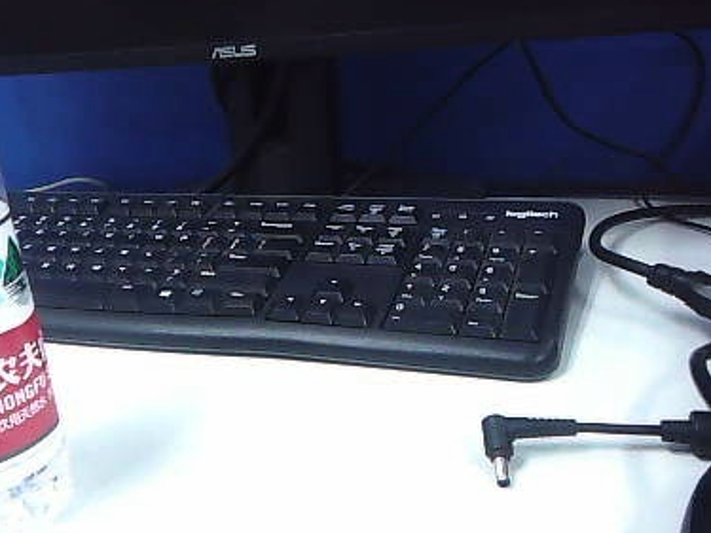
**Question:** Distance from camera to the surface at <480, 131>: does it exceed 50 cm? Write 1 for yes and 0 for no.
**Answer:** 1

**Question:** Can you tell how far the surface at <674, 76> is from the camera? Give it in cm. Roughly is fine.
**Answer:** It's roughly 60 cm from the lens.

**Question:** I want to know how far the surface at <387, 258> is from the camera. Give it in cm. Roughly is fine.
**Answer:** Close to 49 cm.

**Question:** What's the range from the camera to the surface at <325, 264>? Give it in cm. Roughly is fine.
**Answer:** Estimated at 49 cm.

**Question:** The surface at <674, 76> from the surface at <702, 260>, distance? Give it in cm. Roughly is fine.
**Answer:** 15 cm

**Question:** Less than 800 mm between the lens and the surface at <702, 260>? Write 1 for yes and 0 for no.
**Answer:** 1

